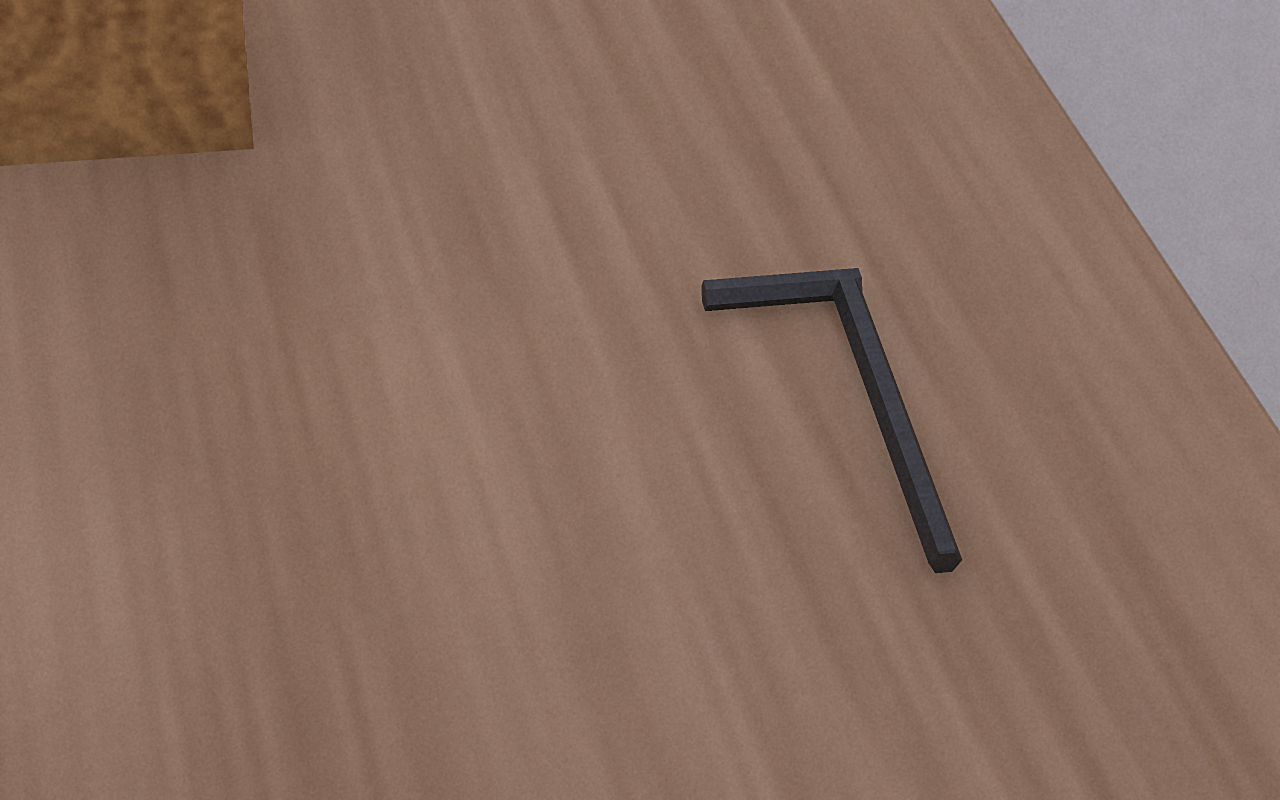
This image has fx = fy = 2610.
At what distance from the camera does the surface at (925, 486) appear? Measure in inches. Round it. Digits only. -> 14
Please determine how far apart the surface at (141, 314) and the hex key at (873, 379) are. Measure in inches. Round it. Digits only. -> 4
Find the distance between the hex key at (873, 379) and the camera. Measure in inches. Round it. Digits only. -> 15
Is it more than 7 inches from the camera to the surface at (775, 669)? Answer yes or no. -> yes
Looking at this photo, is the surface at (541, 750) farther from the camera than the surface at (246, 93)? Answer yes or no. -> no
